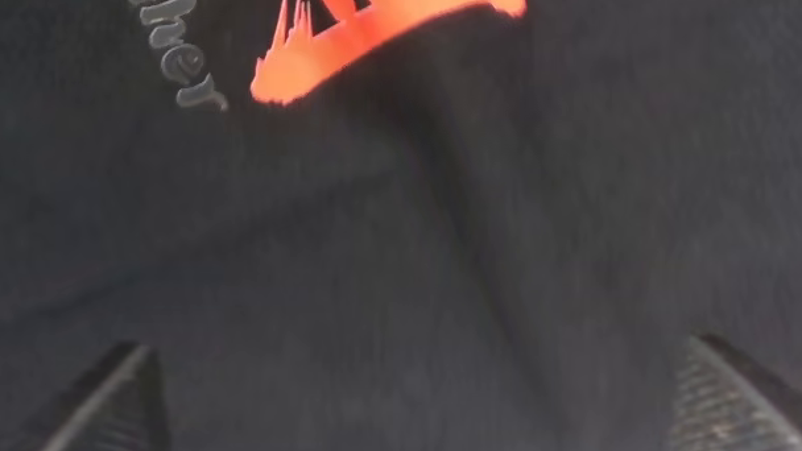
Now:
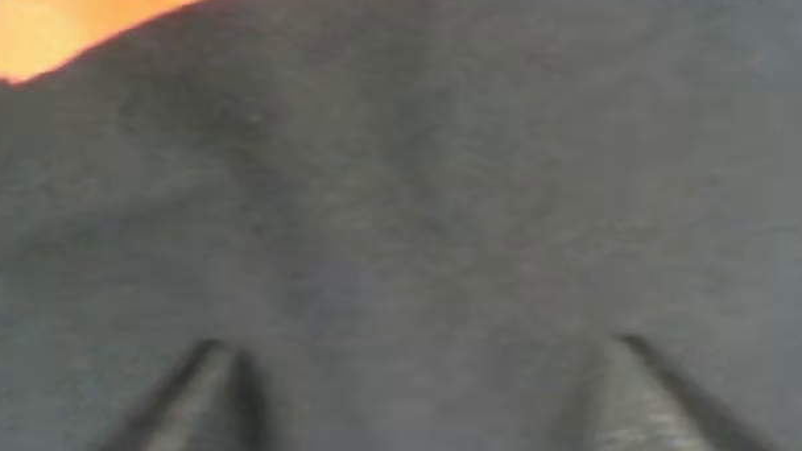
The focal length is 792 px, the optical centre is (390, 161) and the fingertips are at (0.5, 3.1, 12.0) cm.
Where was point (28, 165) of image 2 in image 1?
[289, 156]
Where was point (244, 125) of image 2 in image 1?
[422, 117]
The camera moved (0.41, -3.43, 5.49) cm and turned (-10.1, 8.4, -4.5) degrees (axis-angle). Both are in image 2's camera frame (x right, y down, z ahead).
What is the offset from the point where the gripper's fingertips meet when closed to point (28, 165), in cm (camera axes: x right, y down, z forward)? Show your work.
Same point in image 1: (289, 156)
Lens distortion: small
With the camera's turn undone = (289, 156) rotated by (10.1, -8.4, 4.5) degrees = (171, -1)
Shift in y = -1 - 165 = -166 px
Pixels from centre = -1 - 161 = -162 px
Depth = (focal length * move down - pixels from centre * move ahead) / shift = (792 * (-3.43) - (-162) * 5.49) / (-166) = (-2716.56 - (-889.38)) / (-166) = -1827.18 / (-166) = 11.0 cm
Right of the camera = (x - centre x) * depth / focal length = (28 - 390) * 11.0 / 792 = -5.0 cm
Down from the camera = (y - centre y) * depth / focal length = (165 - 161) * 11.0 / 792 = 0.1 cm
Offset = (right, down, depth) - fingertips = (-5.0, 0.1, 11.0) - (0.5, 3.1, 12.0) = (-5.5, -3.0, -1.0) cm
Between the fingers? no
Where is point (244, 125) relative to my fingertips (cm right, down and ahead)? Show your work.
Same point in image 1: (422, 117)
Lens distortion: small
With the camera's turn undone = (422, 117) rotated by (10.1, -8.4, 4.5) degrees = (314, -28)
Shift in y = -28 - 125 = -153 px
Pixels from centre = -28 - 161 = -189 px
Depth = (focal length * move down - pixels from centre * move ahead) / shift = (792 * (-3.43) - (-189) * 5.49) / (-153) = (-2716.56 - (-1037.61)) / (-153) = -1678.95 / (-153) = 11.0 cm
Right of the camera = (x - centre x) * depth / focal length = (244 - 390) * 11.0 / 792 = -2.0 cm
Down from the camera = (y - centre y) * depth / focal length = (125 - 161) * 11.0 / 792 = -0.5 cm
Offset = (right, down, depth) - fingertips = (-2.0, -0.5, 11.0) - (0.5, 3.1, 12.0) = (-2.5, -3.6, -1.0) cm
Between the fingers? no
